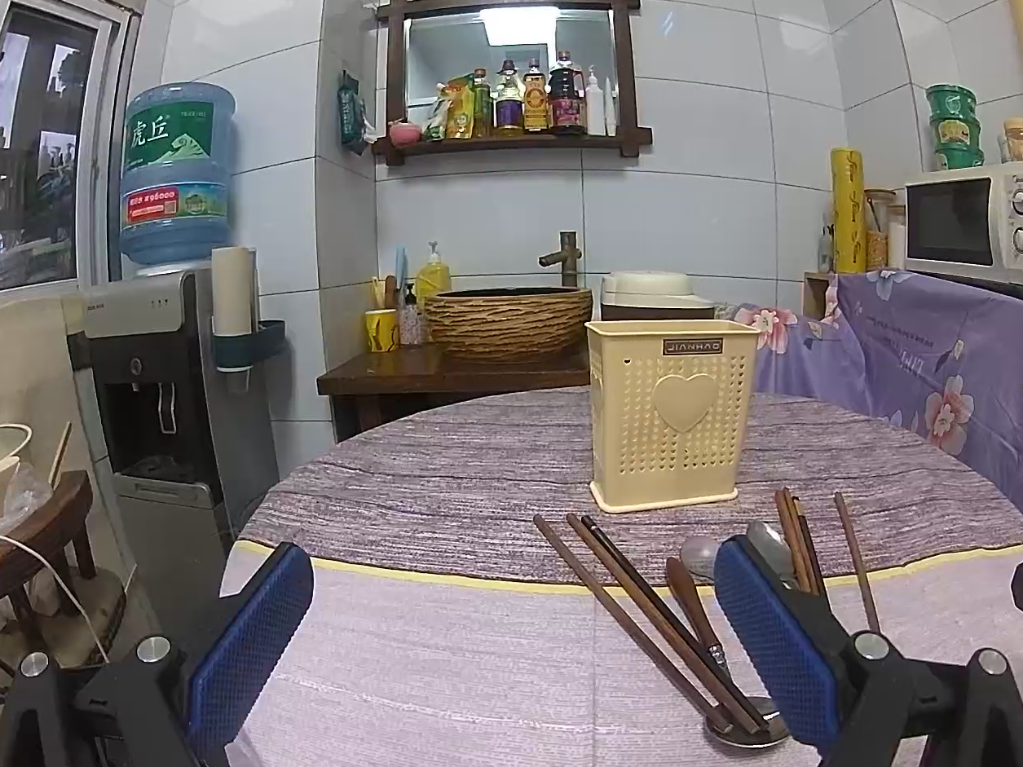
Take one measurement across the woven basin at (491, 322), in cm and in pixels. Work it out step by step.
Physical size: about 14.7 cm
Opposite edges: (509, 288), (509, 360)
Size in the image = 360 - 288 = 72 px
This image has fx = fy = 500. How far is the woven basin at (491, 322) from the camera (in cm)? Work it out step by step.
Distance from the camera = focal length * physical size / size in the image = 500 * 14.7 / 72 = 102.1 cm
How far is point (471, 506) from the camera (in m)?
0.441
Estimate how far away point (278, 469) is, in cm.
114.3
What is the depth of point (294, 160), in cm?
94.6
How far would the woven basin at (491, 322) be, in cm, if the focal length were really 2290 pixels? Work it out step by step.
Distance from the camera = focal length * physical size / size in the image = 2290 * 14.7 / 72 = 467.5 cm
